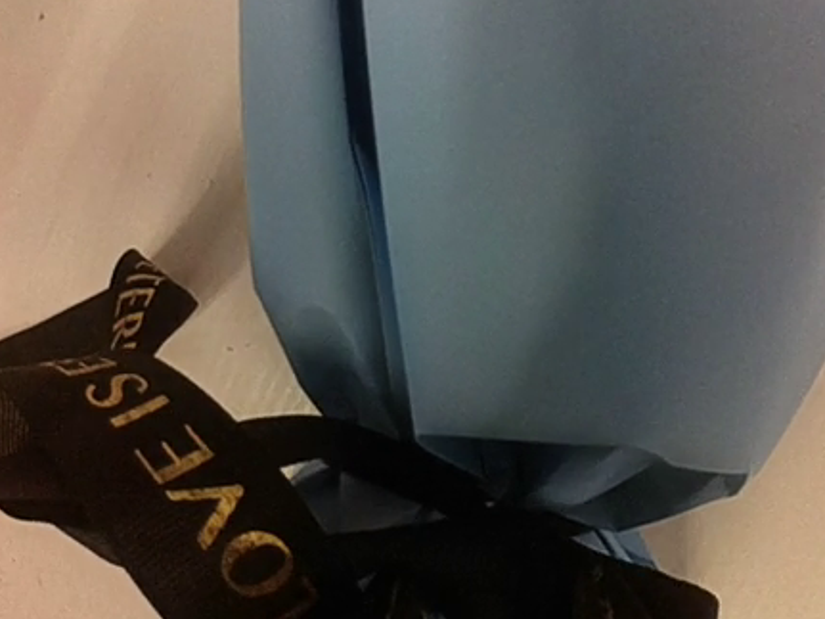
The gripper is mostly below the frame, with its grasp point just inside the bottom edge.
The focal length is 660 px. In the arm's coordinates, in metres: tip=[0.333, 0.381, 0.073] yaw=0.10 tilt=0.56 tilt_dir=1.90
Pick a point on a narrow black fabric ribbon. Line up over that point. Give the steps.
Narrow black fabric ribbon: pixel (62, 424)
Spot straight below the gripper: (508, 597)
Offset right in the picture ~ -0.061 m
Offset up in the picture ~ 0.027 m
Picture right, in the arm's axes = (cos(yaw), sin(yaw)) = (cos(0.10), sin(0.10)) = (0.995, 0.100)
Picture up, in the arm's axes = (-sin(yaw), cos(yaw)) = (-0.100, 0.995)
Move = offset right * picture right + offset up * picture up = -0.061 * (0.995, 0.100) + 0.027 * (-0.100, 0.995) = (-0.063, 0.021) m
Goal = tip + move = (0.333, 0.381) + (-0.063, 0.021) = (0.270, 0.402) m
Length of the move = sqrt((-0.063)**2 + 0.021**2) = 0.066 m
Lined up to begin with (within 0.02 m)? 0.066 >= 0.02, so no
